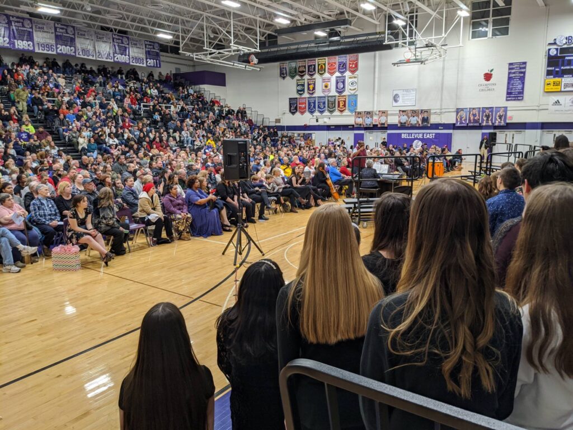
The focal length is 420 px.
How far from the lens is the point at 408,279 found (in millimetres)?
1158

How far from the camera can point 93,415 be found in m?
2.82

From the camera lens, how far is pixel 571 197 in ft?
3.97

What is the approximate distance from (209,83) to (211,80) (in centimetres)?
31

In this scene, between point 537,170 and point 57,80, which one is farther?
point 57,80

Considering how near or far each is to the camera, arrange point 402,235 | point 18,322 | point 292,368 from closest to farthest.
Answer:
point 292,368
point 402,235
point 18,322

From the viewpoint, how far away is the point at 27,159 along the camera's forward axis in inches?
378

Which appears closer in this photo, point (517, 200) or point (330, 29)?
point (517, 200)

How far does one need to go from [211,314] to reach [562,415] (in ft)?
12.1

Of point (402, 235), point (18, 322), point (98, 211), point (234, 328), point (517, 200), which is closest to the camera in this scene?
point (234, 328)

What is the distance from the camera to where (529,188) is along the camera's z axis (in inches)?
100

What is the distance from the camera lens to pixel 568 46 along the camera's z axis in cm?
1695

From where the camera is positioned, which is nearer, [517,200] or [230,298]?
[517,200]

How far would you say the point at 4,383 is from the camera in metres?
3.21

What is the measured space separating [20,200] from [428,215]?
24.8 ft

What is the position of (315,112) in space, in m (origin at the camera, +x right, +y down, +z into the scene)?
(1.71, -5.93, 24.38)

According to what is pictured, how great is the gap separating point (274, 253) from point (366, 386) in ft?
19.8

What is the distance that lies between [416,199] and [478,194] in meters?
0.16

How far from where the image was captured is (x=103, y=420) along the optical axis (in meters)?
2.77

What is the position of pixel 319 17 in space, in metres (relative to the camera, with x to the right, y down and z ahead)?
(1.62, -9.57, 20.38)

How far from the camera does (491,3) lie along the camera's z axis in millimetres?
18094

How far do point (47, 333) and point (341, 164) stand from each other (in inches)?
502

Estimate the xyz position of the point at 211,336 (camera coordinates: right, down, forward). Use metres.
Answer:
(-0.70, 1.14, 3.94)
